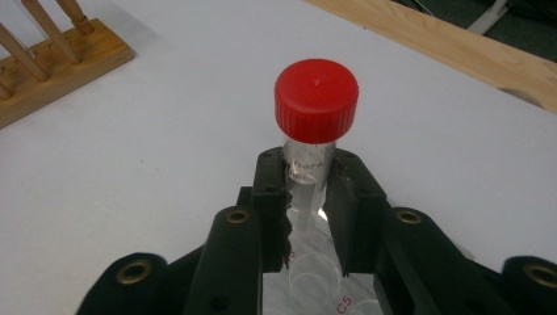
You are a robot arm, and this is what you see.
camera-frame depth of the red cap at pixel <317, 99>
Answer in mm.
about 55 millimetres
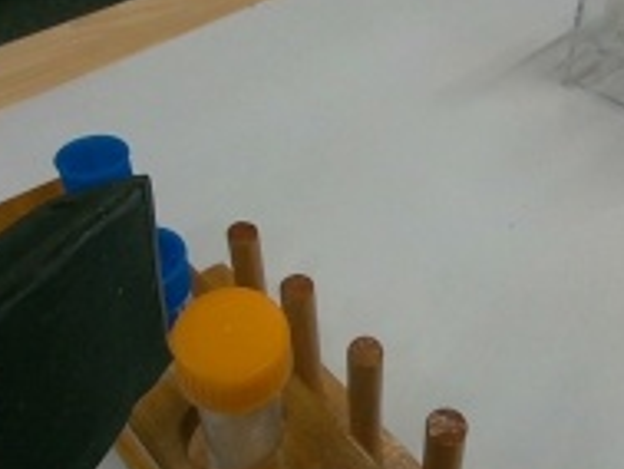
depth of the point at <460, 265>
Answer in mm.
about 303 millimetres
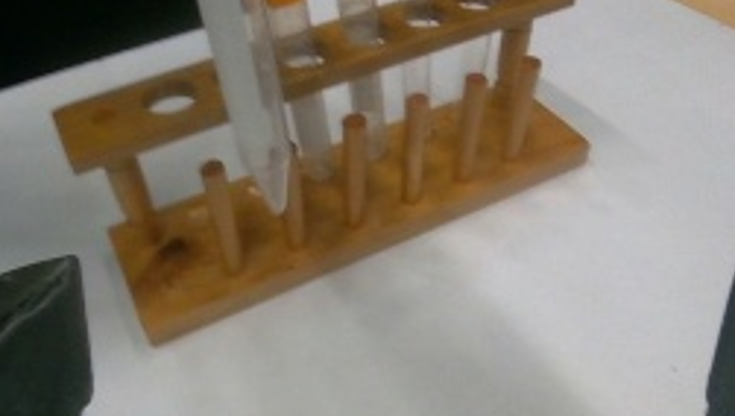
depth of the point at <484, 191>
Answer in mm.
about 317 millimetres
